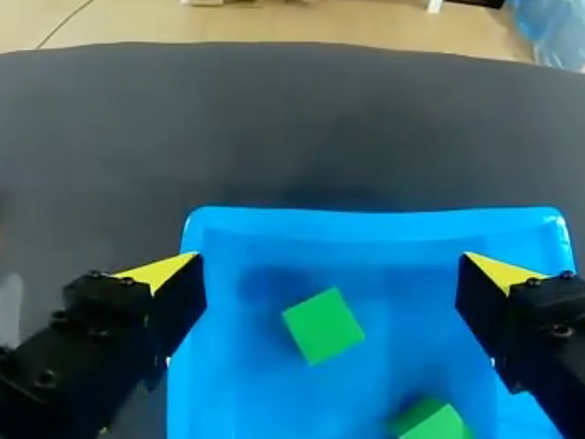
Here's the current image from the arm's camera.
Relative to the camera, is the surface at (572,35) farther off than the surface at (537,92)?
yep
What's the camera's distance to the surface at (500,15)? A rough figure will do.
120 centimetres
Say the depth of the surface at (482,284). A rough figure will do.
9 centimetres
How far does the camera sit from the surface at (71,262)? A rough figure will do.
21 centimetres
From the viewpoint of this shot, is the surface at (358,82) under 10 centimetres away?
nope
